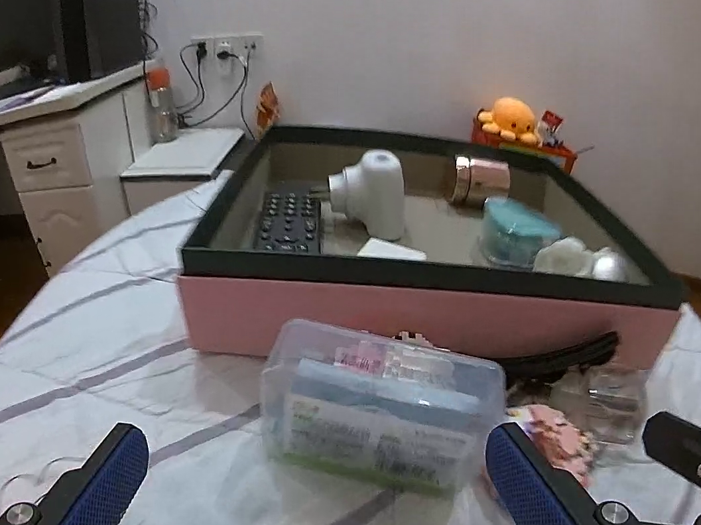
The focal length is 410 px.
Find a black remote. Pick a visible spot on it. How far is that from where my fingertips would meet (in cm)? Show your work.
Where the fingertips would meet: pixel (312, 415), depth ≈ 13.1 cm
Black remote: pixel (291, 226), depth ≈ 27.1 cm
Ahead = object depth - fingertip depth = 27.1 - 13.1 = 14.0 cm
Right of the fingertips ≈ -1.4 cm
Down from the fingertips ≈ -9.0 cm
Straight-line distance = √(ahead² + right² + down²) = √(14.0² + (-1.4)² + (-9.0)²) = 16.7 cm
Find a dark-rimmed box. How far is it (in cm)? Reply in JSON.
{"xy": [240, 295], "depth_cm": 18.5}
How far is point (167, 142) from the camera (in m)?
1.27
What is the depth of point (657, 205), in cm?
130.4
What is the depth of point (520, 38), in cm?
102.3
